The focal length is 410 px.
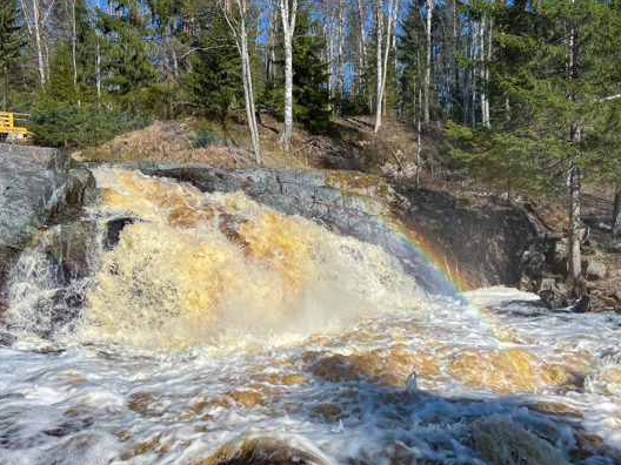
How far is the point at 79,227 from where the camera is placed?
7956mm

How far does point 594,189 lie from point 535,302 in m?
11.4

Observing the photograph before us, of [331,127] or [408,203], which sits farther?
[331,127]

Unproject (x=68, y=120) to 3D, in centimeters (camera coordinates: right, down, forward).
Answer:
(-874, -406, 1461)

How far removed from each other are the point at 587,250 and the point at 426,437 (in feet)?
34.2

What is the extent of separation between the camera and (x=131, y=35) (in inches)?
714

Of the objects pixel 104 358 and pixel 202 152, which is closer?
pixel 104 358

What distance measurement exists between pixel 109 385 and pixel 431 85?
100 ft

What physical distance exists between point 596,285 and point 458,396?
7765 mm

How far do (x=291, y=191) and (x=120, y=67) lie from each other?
12.0 metres

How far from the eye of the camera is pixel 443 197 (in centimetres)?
1408

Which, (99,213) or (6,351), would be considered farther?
(99,213)

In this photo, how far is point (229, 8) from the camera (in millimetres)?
19721

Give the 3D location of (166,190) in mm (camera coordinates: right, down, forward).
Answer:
(-3768, -1089, 10627)

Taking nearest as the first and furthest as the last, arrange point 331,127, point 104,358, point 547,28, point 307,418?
1. point 307,418
2. point 104,358
3. point 547,28
4. point 331,127

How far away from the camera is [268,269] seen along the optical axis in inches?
355

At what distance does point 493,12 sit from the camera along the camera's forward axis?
11.5m

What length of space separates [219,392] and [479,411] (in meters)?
3.03

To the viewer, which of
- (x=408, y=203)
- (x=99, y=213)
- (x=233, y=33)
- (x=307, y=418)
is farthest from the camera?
(x=233, y=33)

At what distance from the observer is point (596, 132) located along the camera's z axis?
33.1 ft

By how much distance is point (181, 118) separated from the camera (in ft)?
59.9

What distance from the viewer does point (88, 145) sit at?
15.3 meters

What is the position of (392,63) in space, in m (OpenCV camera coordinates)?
(5.38, -11.16, 27.52)
